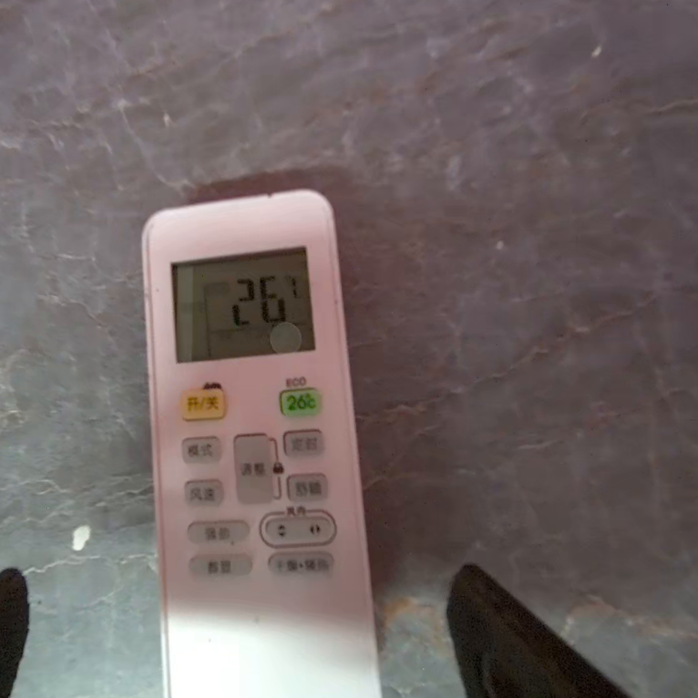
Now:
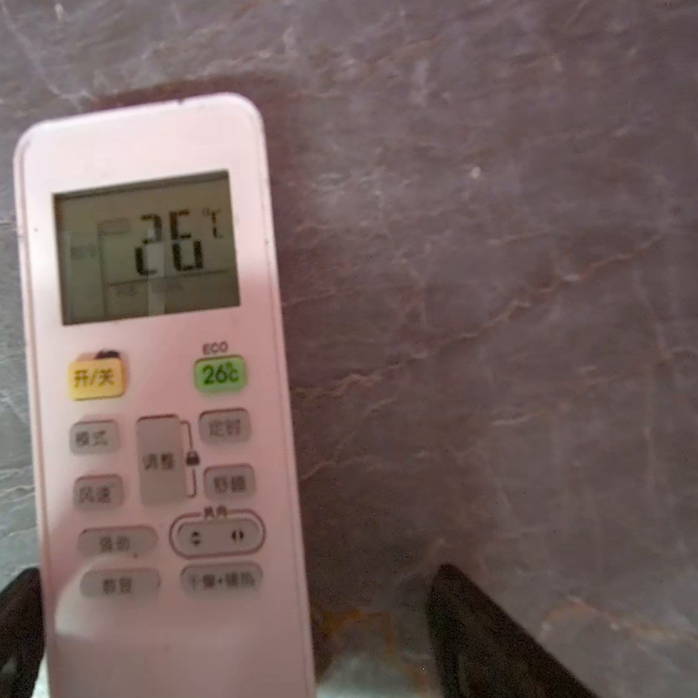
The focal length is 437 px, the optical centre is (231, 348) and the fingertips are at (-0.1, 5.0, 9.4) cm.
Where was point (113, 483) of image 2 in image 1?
[216, 486]
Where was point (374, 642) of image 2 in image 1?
[423, 629]
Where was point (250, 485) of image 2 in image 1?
[324, 490]
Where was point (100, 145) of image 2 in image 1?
[207, 227]
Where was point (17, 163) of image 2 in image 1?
[144, 239]
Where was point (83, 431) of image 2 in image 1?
[193, 444]
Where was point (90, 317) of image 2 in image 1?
[198, 357]
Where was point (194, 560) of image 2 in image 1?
[280, 548]
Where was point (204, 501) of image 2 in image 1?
[287, 502]
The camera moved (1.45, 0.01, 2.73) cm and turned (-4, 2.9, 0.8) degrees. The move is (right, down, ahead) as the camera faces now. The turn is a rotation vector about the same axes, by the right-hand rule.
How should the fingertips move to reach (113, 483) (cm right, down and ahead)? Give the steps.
Same point in image 1: (216, 486)
Lens distortion: small
With the camera's turn undone = (216, 486) rotated by (4, -2.9, -0.8) degrees = (196, 454)
Shift in x = 196 − 113 = 83 px
Pixels from centre = 196 − 231 = -35 px
Depth = (focal length × move right − pixels from centre × move ahead) ÷ shift = (437 × 1.45 − (-35) × 2.73) ÷ 83 = (633.65 − (-95.55)) ÷ 83 = 729.2 ÷ 83 = 8.8 cm
Right of the camera = (x − centre x) × depth ÷ focal length = (113 − 231) × 8.8 ÷ 437 = -2.4 cm
Down from the camera = (y − centre y) × depth ÷ focal length = (483 − 348) × 8.8 ÷ 437 = 2.7 cm
Offset = (right, down, depth) − fingertips = (-2.4, 2.7, 8.8) − (-0.1, 5.0, 9.4) = (-2.3, -2.3, -0.6) cm
Between the fingers? no
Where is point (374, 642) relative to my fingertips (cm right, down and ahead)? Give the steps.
Same point in image 1: (423, 629)
Lens distortion: small
With the camera's turn undone = (423, 629) rotated by (4, -2.9, -0.8) degrees = (394, 580)
Shift in y = 580 − 642 = -62 px
Pixels from centre = 580 − 348 = 232 px
Depth = (focal length × move down − pixels from centre × move ahead) ÷ shift = (437 × 0.01 − 232 × 2.73) ÷ (-62) = (4.37 − 633.36) ÷ (-62) = -628.99 ÷ (-62) = 10.1 cm
Right of the camera ≈ 3.3 cm
Down from the camera ≈ 6.4 cm
Offset = (right, down, depth) − fingertips = (3.3, 6.4, 10.1) − (-0.1, 5.0, 9.4) = (3.4, 1.4, 0.7) cm
Between the fingers? maybe
